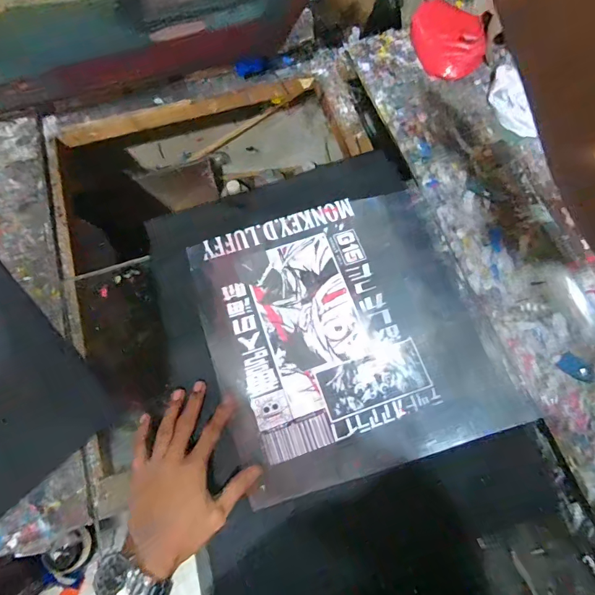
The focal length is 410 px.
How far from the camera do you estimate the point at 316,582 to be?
16.69 inches

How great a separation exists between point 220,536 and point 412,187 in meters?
0.501

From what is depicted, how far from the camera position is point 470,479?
0.478 meters

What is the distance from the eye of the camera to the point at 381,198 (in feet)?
1.892

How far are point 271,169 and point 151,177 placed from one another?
0.311m

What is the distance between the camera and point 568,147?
0.148m

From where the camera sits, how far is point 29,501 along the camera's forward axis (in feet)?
1.492

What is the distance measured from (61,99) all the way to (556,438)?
79.6 centimetres

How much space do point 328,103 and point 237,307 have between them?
0.380 meters

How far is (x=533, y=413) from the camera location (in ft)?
1.557

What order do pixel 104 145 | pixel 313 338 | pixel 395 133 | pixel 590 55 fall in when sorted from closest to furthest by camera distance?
1. pixel 590 55
2. pixel 313 338
3. pixel 395 133
4. pixel 104 145

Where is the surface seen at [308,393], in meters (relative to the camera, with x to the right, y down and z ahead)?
(0.013, 0.114, 0.489)

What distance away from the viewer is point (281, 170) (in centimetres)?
110.5

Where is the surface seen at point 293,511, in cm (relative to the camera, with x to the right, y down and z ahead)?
(-0.4, 23.3, 44.7)

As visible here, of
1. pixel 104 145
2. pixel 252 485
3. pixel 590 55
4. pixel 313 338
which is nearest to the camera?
pixel 590 55

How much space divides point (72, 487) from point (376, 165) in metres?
0.585

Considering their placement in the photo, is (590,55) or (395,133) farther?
(395,133)

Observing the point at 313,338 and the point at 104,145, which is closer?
the point at 313,338

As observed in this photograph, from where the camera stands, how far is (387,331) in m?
0.515

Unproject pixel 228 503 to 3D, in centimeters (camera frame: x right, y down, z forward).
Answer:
(-7.3, 21.7, 43.3)

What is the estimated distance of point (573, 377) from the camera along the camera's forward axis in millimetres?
481

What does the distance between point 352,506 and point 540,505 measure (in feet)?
0.690
